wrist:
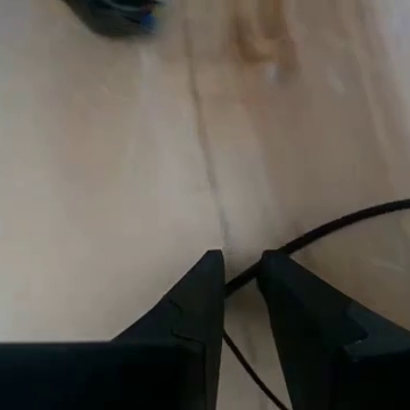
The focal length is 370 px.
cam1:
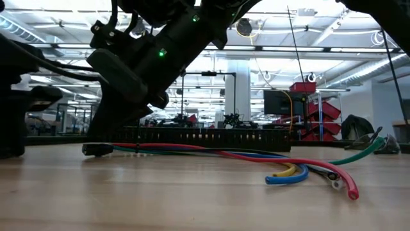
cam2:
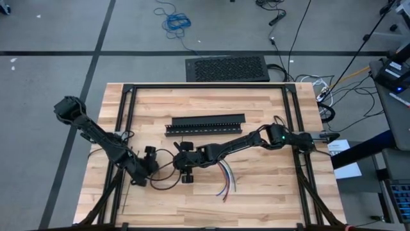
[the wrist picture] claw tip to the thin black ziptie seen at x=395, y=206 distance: 4.4 centimeters
